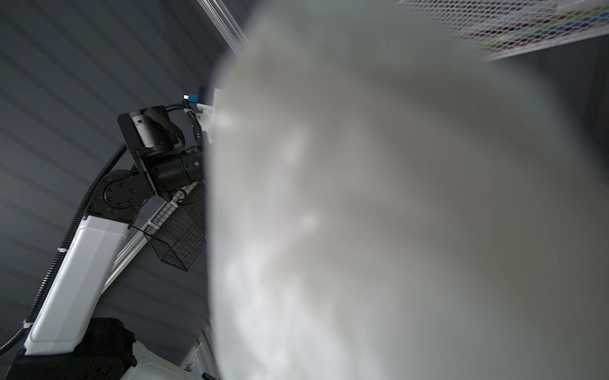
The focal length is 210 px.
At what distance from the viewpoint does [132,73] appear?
554mm

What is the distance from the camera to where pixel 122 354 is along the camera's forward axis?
0.33 meters

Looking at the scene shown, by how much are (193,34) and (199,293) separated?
0.78m

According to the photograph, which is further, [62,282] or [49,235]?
[49,235]

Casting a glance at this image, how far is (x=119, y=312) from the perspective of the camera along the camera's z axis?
1.993 ft

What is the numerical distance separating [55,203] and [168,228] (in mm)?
244

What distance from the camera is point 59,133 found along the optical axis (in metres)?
0.49

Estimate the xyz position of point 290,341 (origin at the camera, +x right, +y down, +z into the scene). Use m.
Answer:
(-0.001, 0.049, 0.072)

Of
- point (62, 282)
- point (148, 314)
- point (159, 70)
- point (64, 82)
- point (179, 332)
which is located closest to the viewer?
point (62, 282)

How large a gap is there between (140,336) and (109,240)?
0.53 m

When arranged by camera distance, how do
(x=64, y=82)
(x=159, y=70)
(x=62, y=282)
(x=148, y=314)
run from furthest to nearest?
(x=148, y=314) → (x=159, y=70) → (x=64, y=82) → (x=62, y=282)

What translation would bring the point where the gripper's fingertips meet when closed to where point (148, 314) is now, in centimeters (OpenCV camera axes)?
(-44.3, 32.3, 55.9)

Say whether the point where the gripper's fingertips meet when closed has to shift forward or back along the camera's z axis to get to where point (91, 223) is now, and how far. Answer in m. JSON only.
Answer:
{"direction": "forward", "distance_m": 0.199}

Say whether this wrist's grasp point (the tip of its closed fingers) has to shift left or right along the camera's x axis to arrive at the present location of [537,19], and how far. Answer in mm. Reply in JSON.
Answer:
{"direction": "right", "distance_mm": 271}

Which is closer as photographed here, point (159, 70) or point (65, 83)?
point (65, 83)

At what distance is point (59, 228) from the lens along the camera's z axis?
50.9 cm

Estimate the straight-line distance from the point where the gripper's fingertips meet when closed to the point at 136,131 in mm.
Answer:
339

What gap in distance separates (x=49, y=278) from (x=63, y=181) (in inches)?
12.97

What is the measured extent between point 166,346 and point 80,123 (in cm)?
66.9

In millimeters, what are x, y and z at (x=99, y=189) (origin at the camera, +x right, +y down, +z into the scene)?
(-267, 5, 294)

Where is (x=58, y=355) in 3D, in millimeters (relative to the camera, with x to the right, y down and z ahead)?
(-317, 216, 287)

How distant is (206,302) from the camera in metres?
0.76

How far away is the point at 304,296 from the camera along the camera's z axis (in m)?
0.16

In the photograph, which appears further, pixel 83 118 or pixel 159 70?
pixel 159 70

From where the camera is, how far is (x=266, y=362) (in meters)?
0.18

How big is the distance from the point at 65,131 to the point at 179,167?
15.14 inches

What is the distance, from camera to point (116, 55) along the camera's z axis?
0.53 metres
